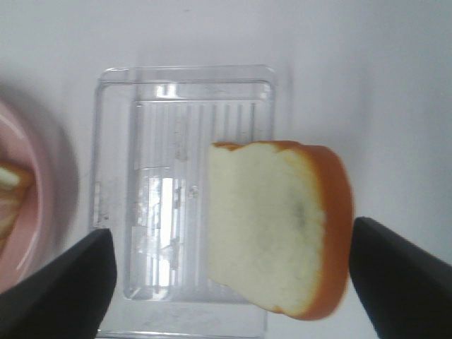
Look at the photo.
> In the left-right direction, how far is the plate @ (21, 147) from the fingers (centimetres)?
Left 17.3 centimeters.
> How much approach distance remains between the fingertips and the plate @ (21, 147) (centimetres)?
19.3 centimeters.
